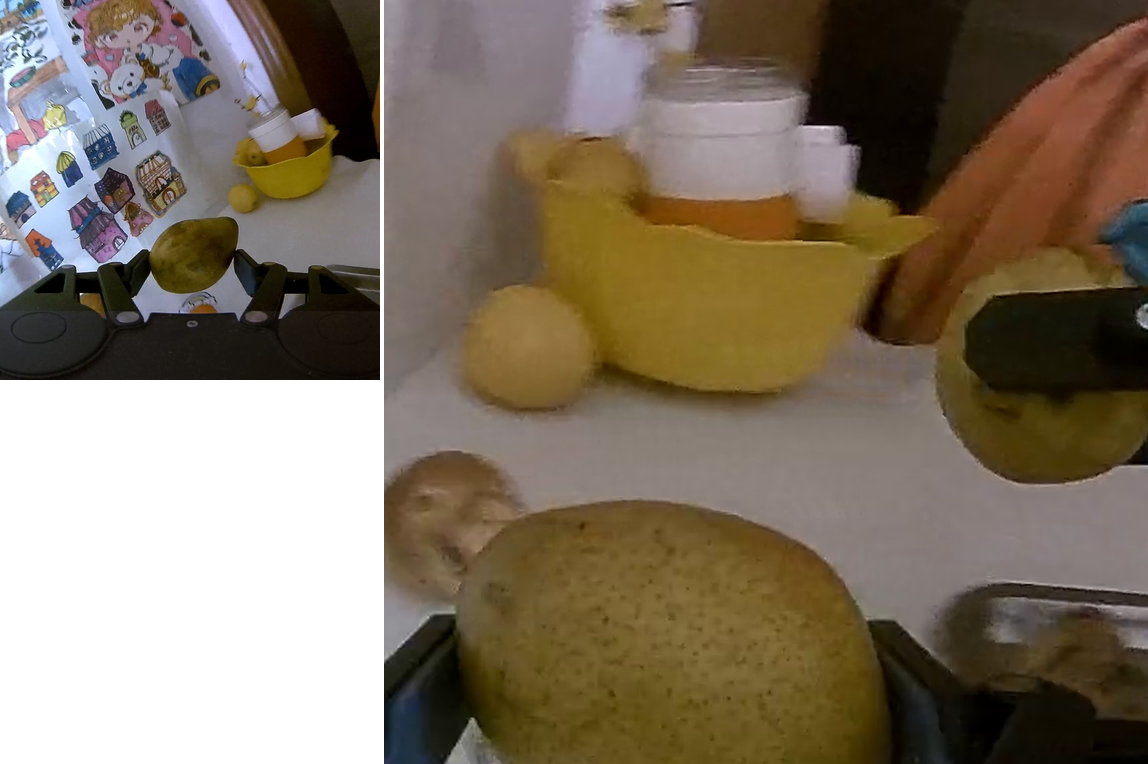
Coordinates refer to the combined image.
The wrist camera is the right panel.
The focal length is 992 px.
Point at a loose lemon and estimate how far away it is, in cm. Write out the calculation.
Position in the image: (524, 343)
Endpoints: (460, 349), (595, 349)
Apparent span = 595 - 460 = 135 px
Physical span ≈ 6.2 cm
Depth = focal length * physical span / apparent span = 992 * 6.2 / 135 = 45.6 cm
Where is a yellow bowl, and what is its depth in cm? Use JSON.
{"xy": [722, 310], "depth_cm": 45.6}
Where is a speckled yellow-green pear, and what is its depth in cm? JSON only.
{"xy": [675, 696], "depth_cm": 11.2}
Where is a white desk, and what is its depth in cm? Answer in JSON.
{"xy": [788, 489], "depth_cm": 43.8}
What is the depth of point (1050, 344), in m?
0.17
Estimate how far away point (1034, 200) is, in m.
0.78
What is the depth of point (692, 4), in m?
0.58
